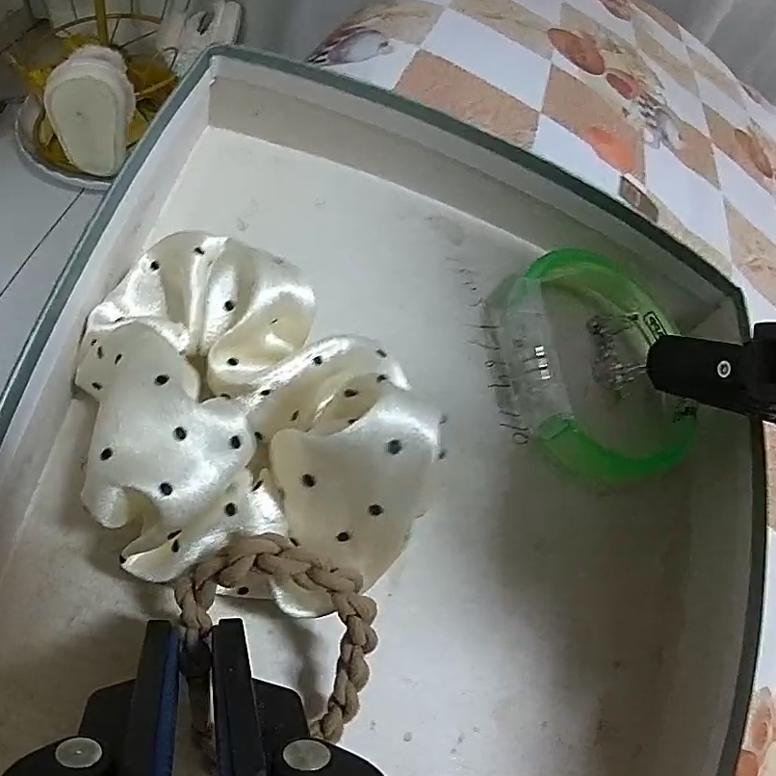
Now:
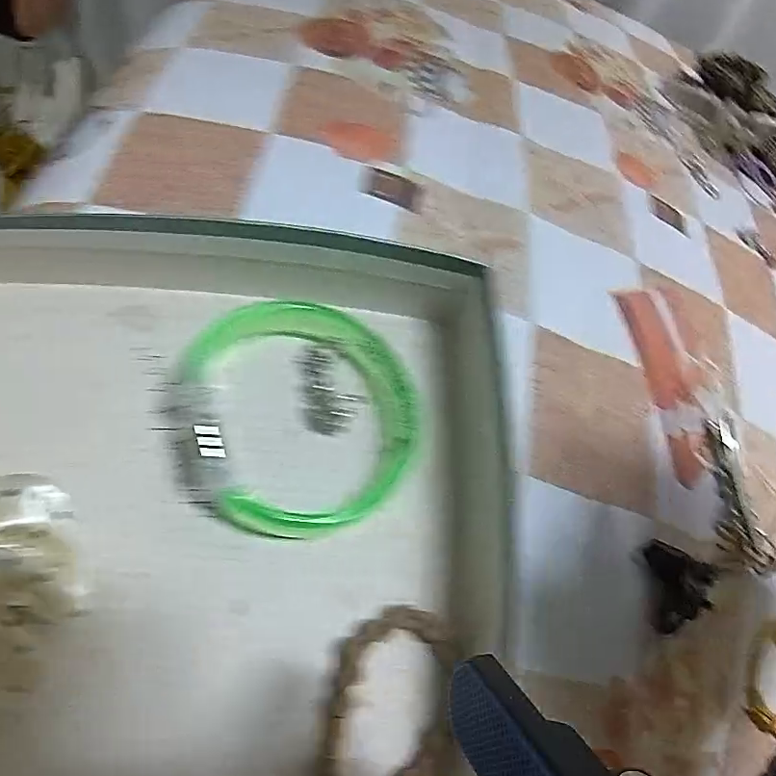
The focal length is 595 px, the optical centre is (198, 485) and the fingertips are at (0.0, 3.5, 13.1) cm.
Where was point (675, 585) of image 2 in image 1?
out of view
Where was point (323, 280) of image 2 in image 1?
[613, 256]
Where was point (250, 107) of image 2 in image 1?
[519, 84]
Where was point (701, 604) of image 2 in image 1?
out of view
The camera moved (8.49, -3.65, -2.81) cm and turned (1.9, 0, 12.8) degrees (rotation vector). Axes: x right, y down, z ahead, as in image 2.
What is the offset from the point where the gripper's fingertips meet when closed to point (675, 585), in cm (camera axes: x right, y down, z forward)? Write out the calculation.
Match in image 1: out of view, so can't triangulate
Depth by eye ≈ 16.6 cm
Right of the camera ≈ 17.7 cm
Down from the camera ≈ 3.7 cm
Offset = (right, down, depth) − fingertips = (17.7, 3.7, 16.6) − (0.0, 3.5, 13.1) = (17.7, 0.2, 3.5) cm
Between the fingers? no
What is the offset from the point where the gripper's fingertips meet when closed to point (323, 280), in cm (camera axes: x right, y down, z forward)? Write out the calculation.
Match in image 1: (613, 256)
Lens distortion: too large to triangulate
Depth by eye ≈ 19.6 cm
Right of the camera ≈ 4.3 cm
Down from the camera ≈ -7.2 cm
Offset = (right, down, depth) − fingertips = (4.3, -7.2, 19.6) − (0.0, 3.5, 13.1) = (4.3, -10.7, 6.5) cm
Between the fingers? no
